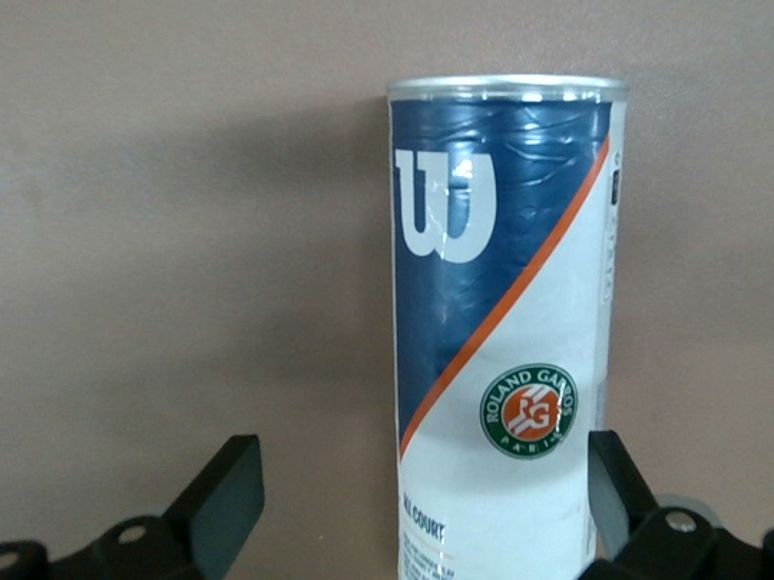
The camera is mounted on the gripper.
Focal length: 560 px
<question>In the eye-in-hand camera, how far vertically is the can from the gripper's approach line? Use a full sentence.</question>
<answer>In the gripper's own frame, the can's up/down displacement from the approach line is 3.7 cm up.</answer>
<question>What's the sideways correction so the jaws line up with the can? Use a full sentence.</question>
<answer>The off-center distance of the can from the gripper centerline is 2.2 cm to the right.</answer>
